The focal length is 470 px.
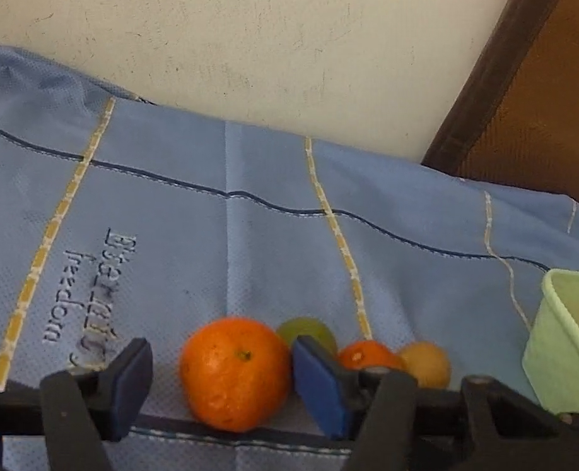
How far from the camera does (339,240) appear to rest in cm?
28.0

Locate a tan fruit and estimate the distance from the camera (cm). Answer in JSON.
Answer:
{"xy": [428, 362], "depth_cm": 19.3}

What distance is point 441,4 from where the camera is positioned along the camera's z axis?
32.6 cm

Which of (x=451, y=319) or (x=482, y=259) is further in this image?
(x=482, y=259)

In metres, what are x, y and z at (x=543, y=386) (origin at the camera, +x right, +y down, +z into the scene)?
(0.150, 0.085, 0.234)

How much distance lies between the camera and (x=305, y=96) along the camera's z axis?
1.203 feet

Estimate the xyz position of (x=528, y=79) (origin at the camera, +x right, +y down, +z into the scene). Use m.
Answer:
(0.210, -0.132, 0.353)

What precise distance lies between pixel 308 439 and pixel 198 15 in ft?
0.946

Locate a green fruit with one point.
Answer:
[306,331]

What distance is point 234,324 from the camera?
0.505 ft

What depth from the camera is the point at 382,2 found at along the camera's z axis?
32.3cm

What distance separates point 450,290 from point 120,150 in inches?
9.01

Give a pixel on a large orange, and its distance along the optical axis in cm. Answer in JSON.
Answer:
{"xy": [236, 372], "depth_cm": 14.2}

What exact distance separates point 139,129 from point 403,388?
0.272 meters

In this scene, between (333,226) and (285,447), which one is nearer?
(285,447)

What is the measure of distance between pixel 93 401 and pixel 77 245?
0.123 meters

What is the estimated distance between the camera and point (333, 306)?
233 mm

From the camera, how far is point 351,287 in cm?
24.8

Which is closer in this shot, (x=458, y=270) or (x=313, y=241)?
(x=313, y=241)

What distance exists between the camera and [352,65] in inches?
13.93
